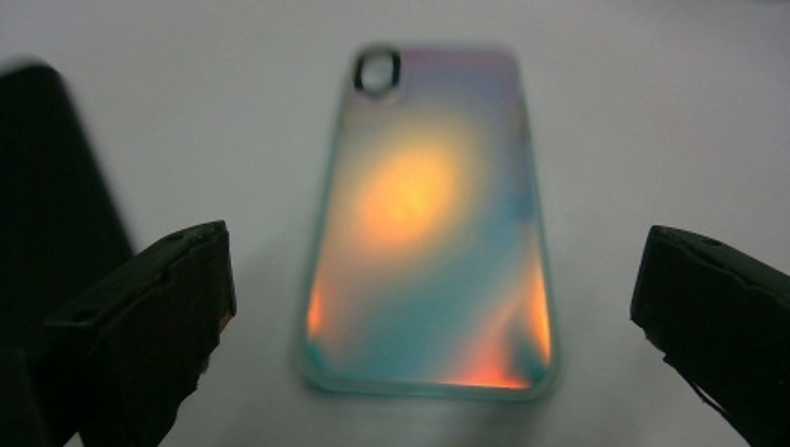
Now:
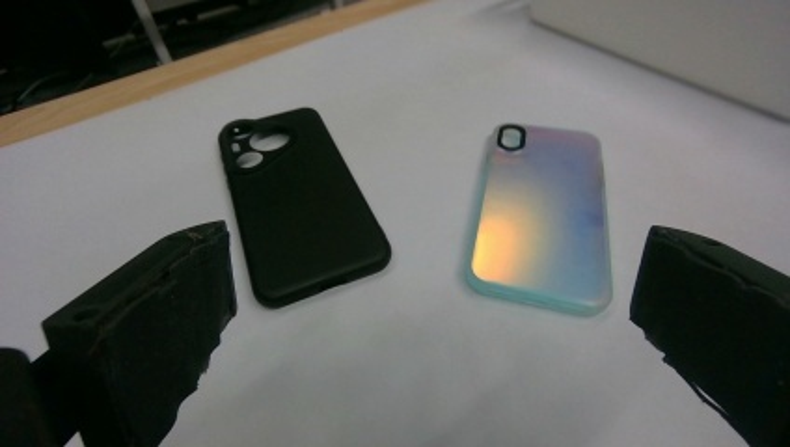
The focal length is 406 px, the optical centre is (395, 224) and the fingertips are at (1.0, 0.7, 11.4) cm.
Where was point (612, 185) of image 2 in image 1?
[541, 133]
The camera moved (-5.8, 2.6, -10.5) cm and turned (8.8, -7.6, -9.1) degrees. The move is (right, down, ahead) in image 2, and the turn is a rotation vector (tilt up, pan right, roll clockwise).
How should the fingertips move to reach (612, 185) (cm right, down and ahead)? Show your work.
Same point in image 1: (541, 133)
Lens distortion: small
Corrected for the turn = (541, 133) rotated by (-8.8, 7.6, 9.1) degrees = (610, 223)
Shift in y = 223 - 185 = 38 px
Pixels from centre = 223 - 224 = -1 px
Depth = (focal length · move down - pixels from centre · move ahead) / shift = (406 · 2.6 - (-1) · (-10.5)) / 38 = (1055.6 - 10.5) / 38 = 1045.1 / 38 = 27.5 cm
Right of the camera ≈ 14.8 cm
Down from the camera ≈ -2.7 cm
Offset = (right, down, depth) - fingertips = (14.8, -2.7, 27.5) - (1.0, 0.7, 11.4) = (13.8, -3.4, 16.1) cm
Would closing now pinch that exact spot? no
